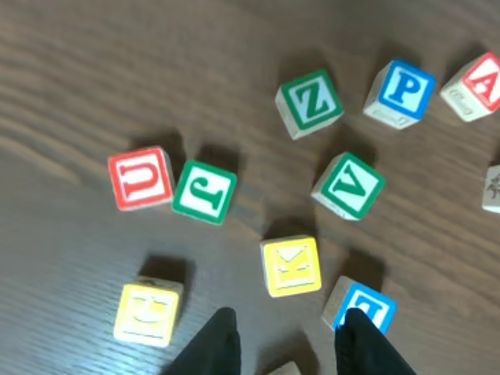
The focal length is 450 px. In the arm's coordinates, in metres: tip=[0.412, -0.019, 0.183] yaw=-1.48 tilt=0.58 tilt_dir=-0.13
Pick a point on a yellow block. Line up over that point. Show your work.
Yellow block: pixel (291, 269)
Where the gripper would land: (239, 262)
Offset right in the picture ≈ 0.029 m
Offset up in the picture ≈ -0.002 m
Picture right, in the arm's axes = (cos(yaw), sin(yaw)) = (cos(-1.48), sin(-1.48)) = (0.091, -0.996)
Picture up, in the arm's axes = (-sin(yaw), cos(yaw)) = (0.996, 0.091)
Move = offset right × picture right + offset up × picture up = 0.029 × (0.091, -0.996) + (-0.002) × (0.996, 0.091) = (0.001, -0.029) m
Target = tip + move = (0.412, -0.019) + (0.001, -0.029) = (0.413, -0.048) m
Length of the move = √(0.001² + (-0.029)²) = 0.029 m
Lined up before the move (within 0.02 m)? 0.029 ≥ 0.02, so no
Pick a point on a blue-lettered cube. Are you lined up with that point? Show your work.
Blue-lettered cube: pixel (396, 106)
Where the gripper would land: (239, 262)
Offset right in the picture ≈ 0.090 m
Offset up in the picture ≈ 0.095 m
Picture right, in the arm's axes = (cos(yaw), sin(yaw)) = (cos(-1.48), sin(-1.48)) = (0.091, -0.996)
Picture up, in the arm's axes = (-sin(yaw), cos(yaw)) = (0.996, 0.091)
Move = offset right × picture right + offset up × picture up = 0.090 × (0.091, -0.996) + 0.095 × (0.996, 0.091) = (0.103, -0.081) m
Target = tip + move = (0.412, -0.019) + (0.103, -0.081) = (0.515, -0.100) m
Length of the move = √(0.103² + (-0.081)²) = 0.131 m
Lined up (within 0.02 m)? 0.131 ≥ 0.02, so no
